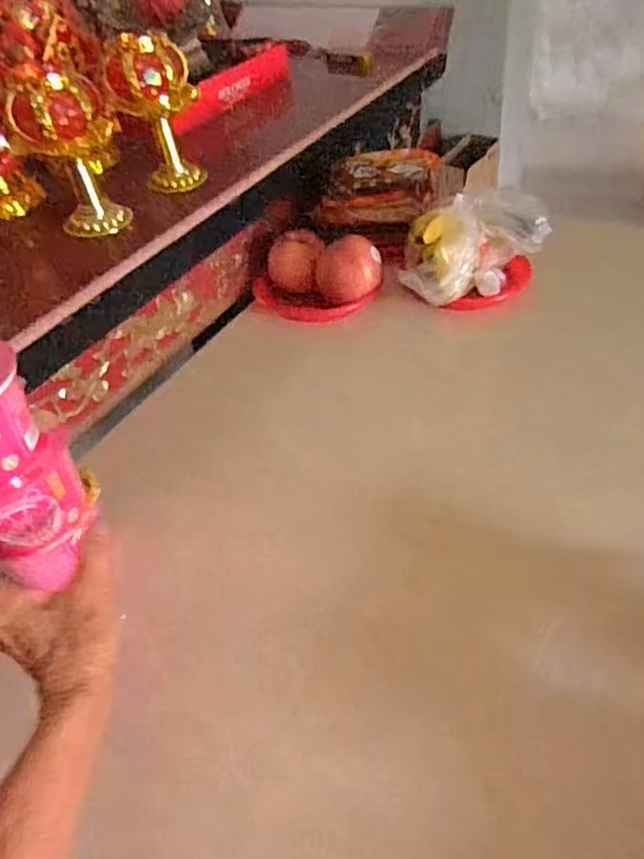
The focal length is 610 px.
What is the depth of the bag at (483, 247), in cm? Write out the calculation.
Edge pixels: (407, 236), (548, 235)
Physical size ≈ 17.2 cm
Size in pixels = √((548 − 407)² + (236 − 235)²) = 141 px
Distance from the camera = focal length × physical size / size in pixels = 610 × 17.2 / 141 = 74.4 cm
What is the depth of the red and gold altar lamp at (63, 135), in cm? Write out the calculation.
Edge pixels: (26, 64), (119, 233)
Physical size ≈ 18.7 cm
Size in pixels = √((119 − 26)² + (233 − 64)²) = 193 px
Distance from the camera = focal length × physical size / size in pixels = 610 × 18.7 / 193 = 59.1 cm
